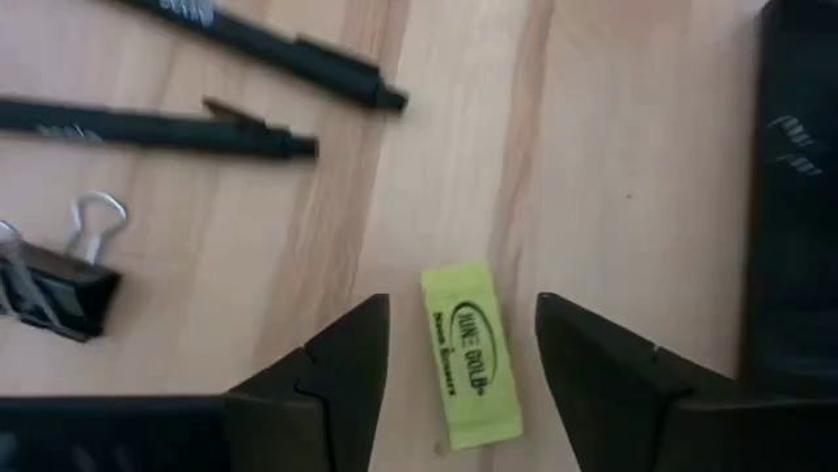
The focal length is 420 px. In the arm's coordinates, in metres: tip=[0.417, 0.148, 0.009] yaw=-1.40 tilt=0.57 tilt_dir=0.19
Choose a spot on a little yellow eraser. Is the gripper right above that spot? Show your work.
Little yellow eraser: at (468, 353)
Where the gripper would land: (457, 310)
Offset right in the image ~ 0.003 m
Offset up in the image ~ -0.012 m
Image right, in the arm's axes = (cos(yaw), sin(yaw)) = (cos(-1.40), sin(-1.40)) = (0.170, -0.985)
Image up, in the arm's axes = (-sin(yaw), cos(yaw)) = (0.985, 0.170)
Move = offset right * image right + offset up * image up = 0.003 * (0.170, -0.985) + (-0.012) * (0.985, 0.170) = (-0.011, -0.005) m
Target = tip + move = (0.417, 0.148) + (-0.011, -0.005) = (0.406, 0.143) m
Length of the move = sqrt((-0.011)**2 + (-0.005)**2) = 0.012 m
Lined up (within 0.02 m)? 0.012 < 0.02, so yes
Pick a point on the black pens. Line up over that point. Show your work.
Black pens: at (156, 129)
Where the gripper would land: (457, 310)
Offset right in the image ~ -0.088 m
Offset up in the image ~ 0.052 m
Image right, in the arm's axes = (cos(yaw), sin(yaw)) = (cos(-1.40), sin(-1.40)) = (0.170, -0.985)
Image up, in the arm's axes = (-sin(yaw), cos(yaw)) = (0.985, 0.170)
Move = offset right * image right + offset up * image up = -0.088 * (0.170, -0.985) + 0.052 * (0.985, 0.170) = (0.036, 0.096) m
Target = tip + move = (0.417, 0.148) + (0.036, 0.096) = (0.453, 0.244) m
Length of the move = sqrt(0.036**2 + 0.096**2) = 0.103 m
Lined up before the move (within 0.02 m)? 0.103 >= 0.02, so no
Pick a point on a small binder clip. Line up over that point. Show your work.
Small binder clip: at (54, 283)
Where the gripper would land: (457, 310)
Offset right in the image ~ -0.106 m
Offset up in the image ~ 0.005 m
Image right, in the arm's axes = (cos(yaw), sin(yaw)) = (cos(-1.40), sin(-1.40)) = (0.170, -0.985)
Image up, in the arm's axes = (-sin(yaw), cos(yaw)) = (0.985, 0.170)
Move = offset right * image right + offset up * image up = -0.106 * (0.170, -0.985) + 0.005 * (0.985, 0.170) = (-0.013, 0.105) m
Target = tip + move = (0.417, 0.148) + (-0.013, 0.105) = (0.404, 0.253) m
Length of the move = sqrt((-0.013)**2 + 0.105**2) = 0.106 m
Lined up before the move (within 0.02 m)? 0.106 >= 0.02, so no
